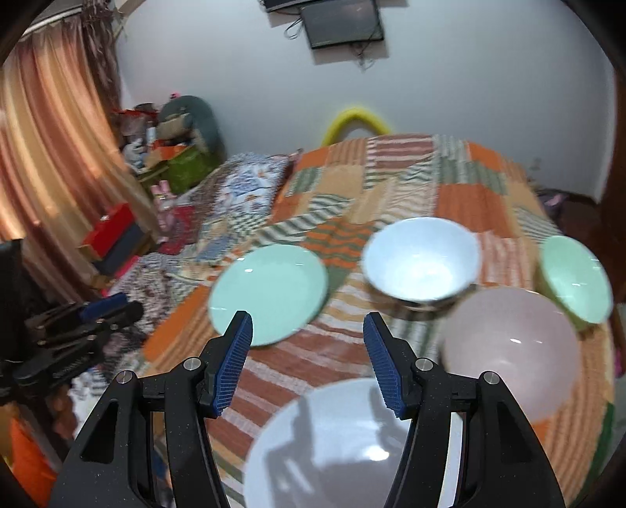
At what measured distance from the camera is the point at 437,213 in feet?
1.275

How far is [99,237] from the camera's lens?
68.5cm

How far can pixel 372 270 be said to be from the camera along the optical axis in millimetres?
281

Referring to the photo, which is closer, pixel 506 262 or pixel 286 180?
pixel 506 262

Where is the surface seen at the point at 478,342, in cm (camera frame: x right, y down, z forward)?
(18.2, 8.8, 19.8)

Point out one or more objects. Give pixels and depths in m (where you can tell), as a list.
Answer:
- mint green plate [267,292]: 0.366 m
- white plate [348,445]: 0.172 m
- pink bowl [513,344]
- white bowl [420,260]: 0.309 m
- green bowl [575,279]

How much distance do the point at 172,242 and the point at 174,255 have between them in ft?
0.343

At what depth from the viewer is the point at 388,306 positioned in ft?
0.914

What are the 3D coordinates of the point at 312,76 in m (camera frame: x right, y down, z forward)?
(0.035, -1.036, 1.075)

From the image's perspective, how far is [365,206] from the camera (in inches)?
18.62

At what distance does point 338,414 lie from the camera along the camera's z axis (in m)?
0.192

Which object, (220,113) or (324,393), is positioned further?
(220,113)

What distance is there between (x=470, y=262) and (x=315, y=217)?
0.341 meters

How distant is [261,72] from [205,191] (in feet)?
2.985

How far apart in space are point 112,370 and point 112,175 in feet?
4.510

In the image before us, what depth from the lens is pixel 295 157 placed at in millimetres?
796

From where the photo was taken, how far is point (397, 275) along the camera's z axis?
0.303 meters
